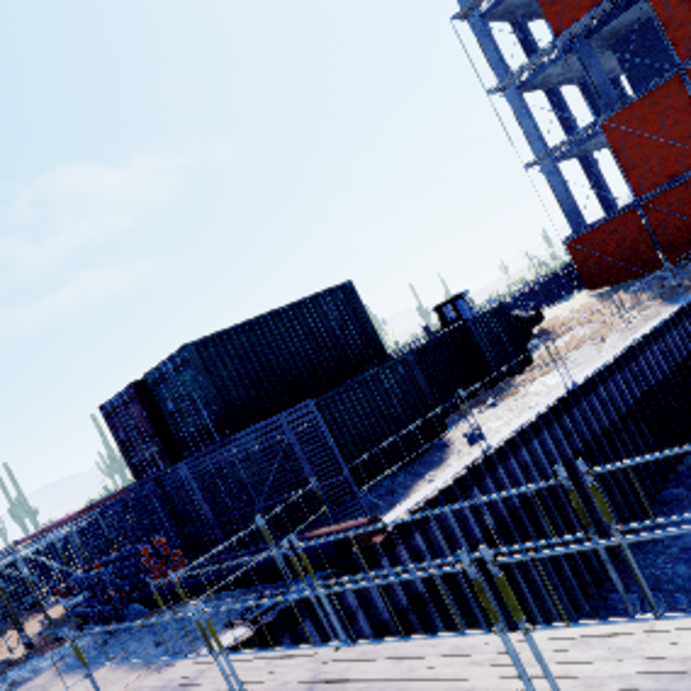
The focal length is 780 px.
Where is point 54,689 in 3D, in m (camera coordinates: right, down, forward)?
(-5.44, 6.46, 13.98)

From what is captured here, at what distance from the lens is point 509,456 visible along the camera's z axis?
16.6 m

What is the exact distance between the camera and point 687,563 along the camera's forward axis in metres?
17.4

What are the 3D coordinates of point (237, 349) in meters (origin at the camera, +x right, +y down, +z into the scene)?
(-2.75, 0.16, 19.55)

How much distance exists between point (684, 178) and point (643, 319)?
13.3 metres

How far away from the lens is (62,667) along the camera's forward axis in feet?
51.9

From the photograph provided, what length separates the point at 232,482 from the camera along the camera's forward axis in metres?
18.1

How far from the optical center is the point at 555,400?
748 inches

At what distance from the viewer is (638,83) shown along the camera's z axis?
3991cm

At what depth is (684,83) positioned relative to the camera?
3581 centimetres

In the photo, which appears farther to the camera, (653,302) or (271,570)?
(653,302)

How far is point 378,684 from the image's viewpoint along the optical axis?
24.1 feet

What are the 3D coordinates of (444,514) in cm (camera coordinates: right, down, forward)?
(187, 330, 1484)

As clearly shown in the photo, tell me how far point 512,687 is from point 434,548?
27.6ft

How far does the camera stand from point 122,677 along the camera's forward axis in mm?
12397

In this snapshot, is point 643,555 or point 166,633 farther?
point 643,555

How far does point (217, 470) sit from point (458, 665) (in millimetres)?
10474

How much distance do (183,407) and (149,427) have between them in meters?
1.88

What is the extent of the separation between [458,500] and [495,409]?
6.95 meters

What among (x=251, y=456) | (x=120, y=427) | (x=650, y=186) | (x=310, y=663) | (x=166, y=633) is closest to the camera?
(x=310, y=663)

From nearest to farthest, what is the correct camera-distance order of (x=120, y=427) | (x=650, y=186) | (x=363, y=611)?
1. (x=363, y=611)
2. (x=120, y=427)
3. (x=650, y=186)

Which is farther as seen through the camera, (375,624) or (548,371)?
(548,371)

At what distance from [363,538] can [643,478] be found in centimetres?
973
